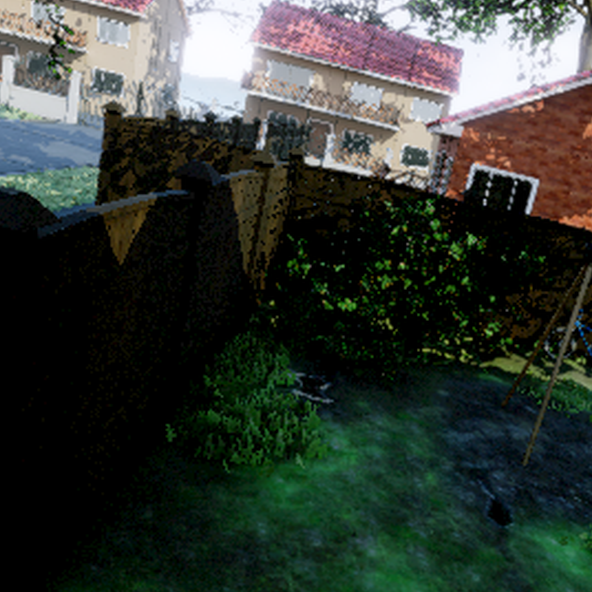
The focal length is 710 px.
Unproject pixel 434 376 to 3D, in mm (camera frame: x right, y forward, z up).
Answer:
(1987, 9736, -1151)

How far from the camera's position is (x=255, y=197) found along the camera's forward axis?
29.4 feet

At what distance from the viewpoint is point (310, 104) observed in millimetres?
47728

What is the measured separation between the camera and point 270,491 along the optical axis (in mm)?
6024

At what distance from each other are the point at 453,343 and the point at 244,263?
4091 millimetres

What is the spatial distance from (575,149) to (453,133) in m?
3.54

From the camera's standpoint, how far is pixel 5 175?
20.6 meters

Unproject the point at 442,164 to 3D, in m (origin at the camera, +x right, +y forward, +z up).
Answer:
(5.15, 24.00, 4.45)

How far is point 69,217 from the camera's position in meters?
4.03

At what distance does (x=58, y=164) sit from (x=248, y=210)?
57.6 feet

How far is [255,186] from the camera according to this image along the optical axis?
28.9ft

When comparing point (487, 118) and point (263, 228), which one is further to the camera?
point (487, 118)

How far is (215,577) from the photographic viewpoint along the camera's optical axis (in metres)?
4.82

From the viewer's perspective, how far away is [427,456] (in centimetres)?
718

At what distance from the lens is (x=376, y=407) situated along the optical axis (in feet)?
26.9

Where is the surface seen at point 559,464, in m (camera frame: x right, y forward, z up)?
(3.07, 7.68, -1.97)

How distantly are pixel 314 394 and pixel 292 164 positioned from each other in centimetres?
458

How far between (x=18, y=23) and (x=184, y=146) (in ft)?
128

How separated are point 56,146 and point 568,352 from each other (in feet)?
73.0
